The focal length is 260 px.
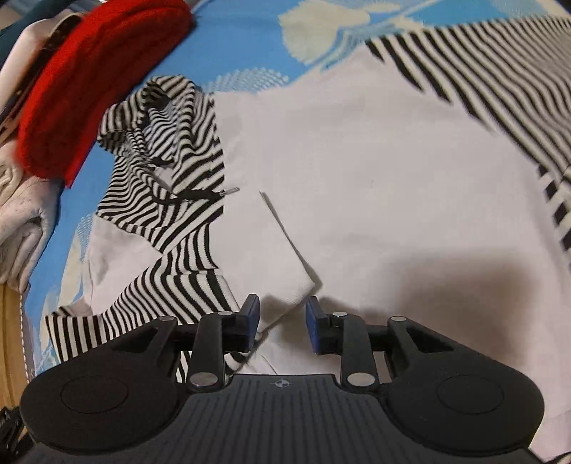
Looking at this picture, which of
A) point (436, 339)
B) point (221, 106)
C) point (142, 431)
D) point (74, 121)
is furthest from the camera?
point (74, 121)

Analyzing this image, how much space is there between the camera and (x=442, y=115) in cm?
16.3

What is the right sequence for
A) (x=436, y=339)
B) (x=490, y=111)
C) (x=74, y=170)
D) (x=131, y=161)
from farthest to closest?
(x=74, y=170)
(x=131, y=161)
(x=490, y=111)
(x=436, y=339)

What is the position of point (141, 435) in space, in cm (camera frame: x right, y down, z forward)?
(-2.7, 3.7, 3.5)

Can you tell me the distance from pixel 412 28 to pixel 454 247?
246mm

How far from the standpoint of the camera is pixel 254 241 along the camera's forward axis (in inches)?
8.18

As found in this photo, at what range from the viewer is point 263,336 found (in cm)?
18.5

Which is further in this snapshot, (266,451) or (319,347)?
(319,347)

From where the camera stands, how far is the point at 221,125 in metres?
0.260

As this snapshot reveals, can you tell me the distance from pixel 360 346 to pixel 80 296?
47.9cm

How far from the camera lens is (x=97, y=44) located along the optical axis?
35.2cm

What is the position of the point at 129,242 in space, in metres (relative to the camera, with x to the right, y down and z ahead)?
(-0.193, 0.006, 0.299)

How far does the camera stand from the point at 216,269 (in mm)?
214

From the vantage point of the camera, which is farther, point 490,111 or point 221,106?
point 221,106

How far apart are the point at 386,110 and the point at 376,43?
0.286 feet

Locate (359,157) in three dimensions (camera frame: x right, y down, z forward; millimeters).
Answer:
(59, -61, 189)

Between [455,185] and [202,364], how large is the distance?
180 mm

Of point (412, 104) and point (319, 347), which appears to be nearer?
point (319, 347)

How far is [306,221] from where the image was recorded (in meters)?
0.198

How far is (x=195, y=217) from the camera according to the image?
0.253 m

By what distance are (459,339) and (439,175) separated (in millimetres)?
109

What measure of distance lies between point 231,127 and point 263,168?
6.9 cm

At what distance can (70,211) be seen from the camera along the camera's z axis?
1.669 ft
